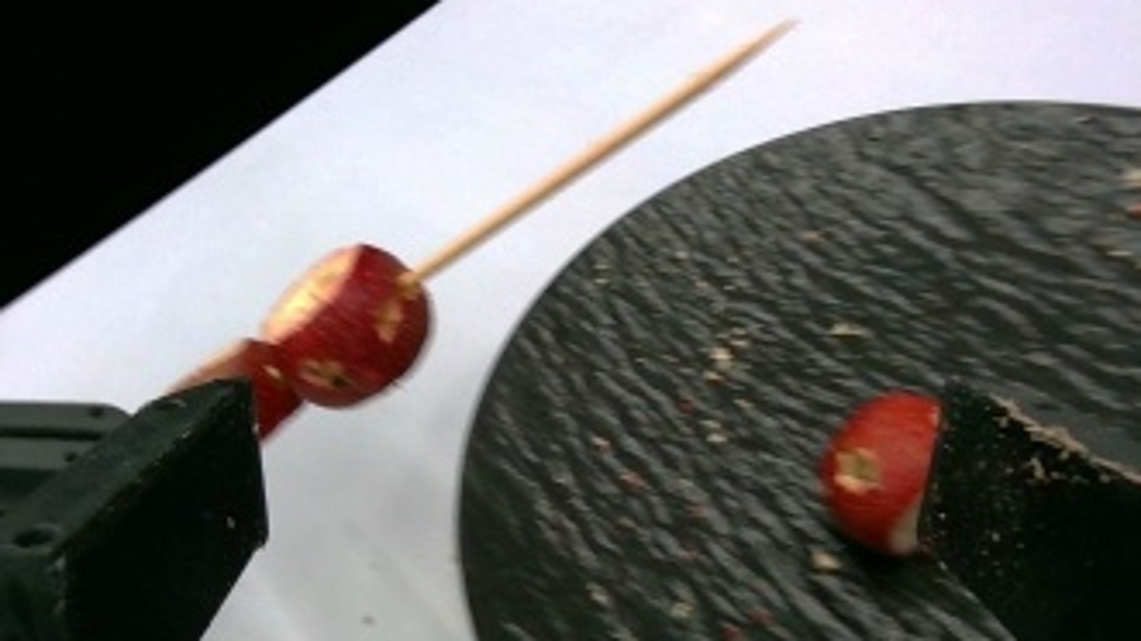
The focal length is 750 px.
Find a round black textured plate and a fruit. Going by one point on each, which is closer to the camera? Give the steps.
Round black textured plate: at (1015, 239), depth: about 18.4 cm
Fruit: at (884, 442), depth: about 13.6 cm
Comparison: 13.6 < 18.4
Closer to the camera: fruit
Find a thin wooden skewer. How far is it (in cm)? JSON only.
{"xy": [753, 49], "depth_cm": 29.9}
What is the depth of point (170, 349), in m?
0.326
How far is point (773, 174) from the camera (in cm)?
22.2
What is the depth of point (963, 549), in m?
0.088
